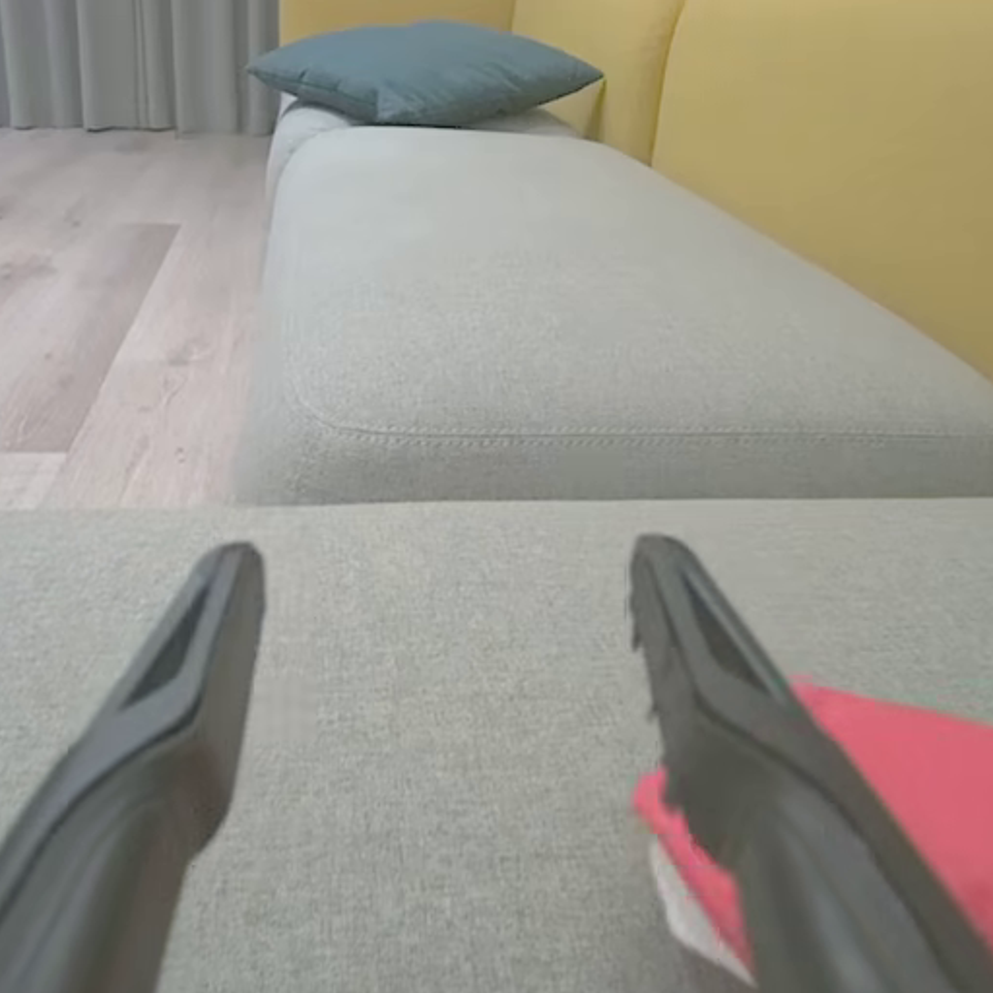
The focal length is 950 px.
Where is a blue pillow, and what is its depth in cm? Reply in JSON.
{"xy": [392, 74], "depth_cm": 156.2}
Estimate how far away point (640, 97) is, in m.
1.611
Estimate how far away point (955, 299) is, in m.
0.815
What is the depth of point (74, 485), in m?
1.137
